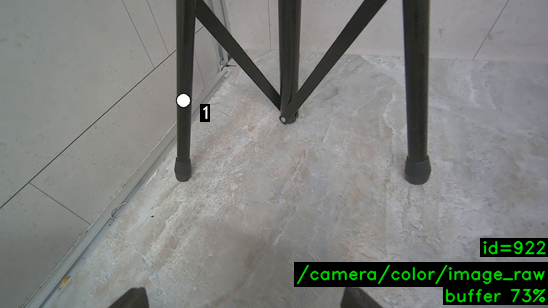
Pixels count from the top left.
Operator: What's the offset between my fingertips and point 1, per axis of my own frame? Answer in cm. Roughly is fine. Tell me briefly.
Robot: Move the gripper 5 centimetres left, 5 centimetres up and 13 centimetres forward.
